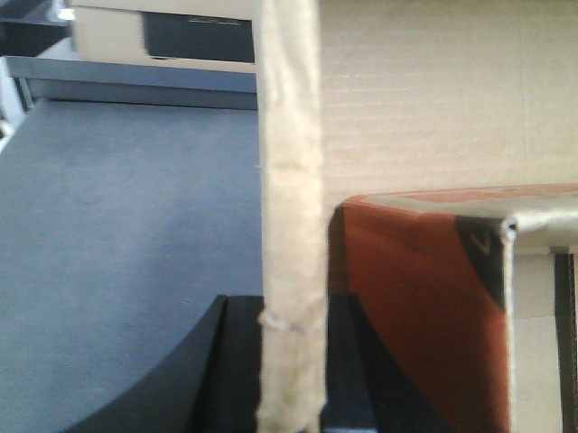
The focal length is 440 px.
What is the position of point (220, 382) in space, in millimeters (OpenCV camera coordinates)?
(-10, 34, 81)

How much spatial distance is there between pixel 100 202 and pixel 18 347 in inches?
9.37

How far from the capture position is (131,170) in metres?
0.715

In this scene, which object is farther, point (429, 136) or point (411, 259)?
point (429, 136)

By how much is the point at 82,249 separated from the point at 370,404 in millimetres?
575

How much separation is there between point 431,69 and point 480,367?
7.30 inches

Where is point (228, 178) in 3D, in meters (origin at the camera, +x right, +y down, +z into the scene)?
(-0.080, -0.029, 0.719)

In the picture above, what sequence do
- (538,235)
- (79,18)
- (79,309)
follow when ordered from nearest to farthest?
1. (538,235)
2. (79,309)
3. (79,18)

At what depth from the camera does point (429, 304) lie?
124 millimetres

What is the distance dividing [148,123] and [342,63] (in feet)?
2.064

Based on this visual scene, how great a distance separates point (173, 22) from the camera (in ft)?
2.546

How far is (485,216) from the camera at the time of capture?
0.330 feet

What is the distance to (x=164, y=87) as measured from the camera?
82.2cm

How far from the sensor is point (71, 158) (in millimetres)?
722

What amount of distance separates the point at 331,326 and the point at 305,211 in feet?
0.085

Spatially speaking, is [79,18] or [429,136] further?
[79,18]

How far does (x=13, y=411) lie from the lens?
41.5cm

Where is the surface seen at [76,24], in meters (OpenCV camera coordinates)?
(-0.340, -0.288, 0.757)

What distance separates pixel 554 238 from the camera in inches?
4.32

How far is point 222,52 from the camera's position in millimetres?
806

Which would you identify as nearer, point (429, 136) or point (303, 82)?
point (303, 82)

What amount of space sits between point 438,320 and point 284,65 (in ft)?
0.269

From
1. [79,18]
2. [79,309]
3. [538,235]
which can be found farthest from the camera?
[79,18]
